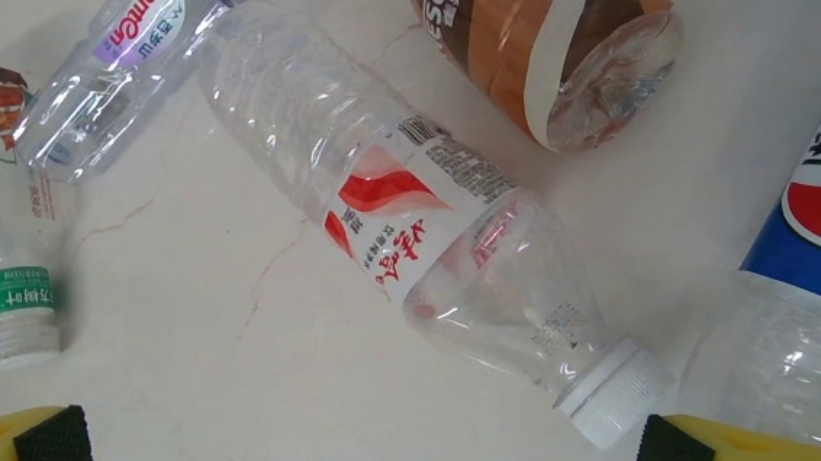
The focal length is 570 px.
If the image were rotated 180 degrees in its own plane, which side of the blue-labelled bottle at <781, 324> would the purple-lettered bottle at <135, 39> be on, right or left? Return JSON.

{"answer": "right"}

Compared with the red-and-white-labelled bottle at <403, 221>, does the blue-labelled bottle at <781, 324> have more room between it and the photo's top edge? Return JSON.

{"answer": "yes"}

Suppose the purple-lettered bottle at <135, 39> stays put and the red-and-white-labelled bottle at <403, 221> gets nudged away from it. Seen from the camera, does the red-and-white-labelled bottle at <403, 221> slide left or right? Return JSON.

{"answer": "right"}

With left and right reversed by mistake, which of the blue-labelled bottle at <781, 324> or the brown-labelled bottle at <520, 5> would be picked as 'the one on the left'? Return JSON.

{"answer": "the blue-labelled bottle"}

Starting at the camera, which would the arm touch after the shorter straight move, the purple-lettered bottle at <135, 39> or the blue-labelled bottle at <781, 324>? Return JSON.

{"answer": "the blue-labelled bottle"}

